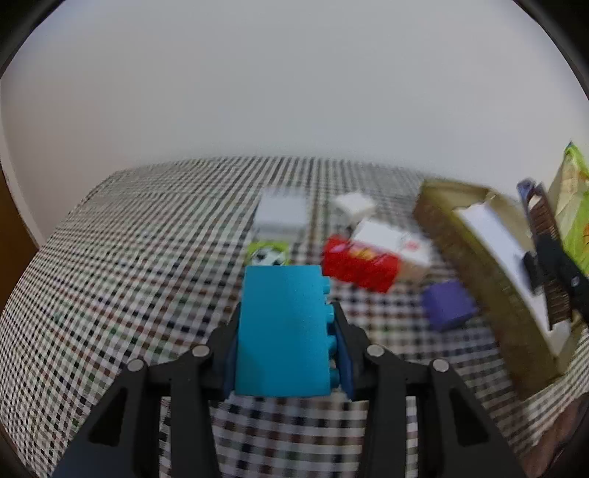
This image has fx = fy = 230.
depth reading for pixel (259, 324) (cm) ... 9.7
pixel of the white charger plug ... not found
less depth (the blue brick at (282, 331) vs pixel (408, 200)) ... blue brick at (282, 331)
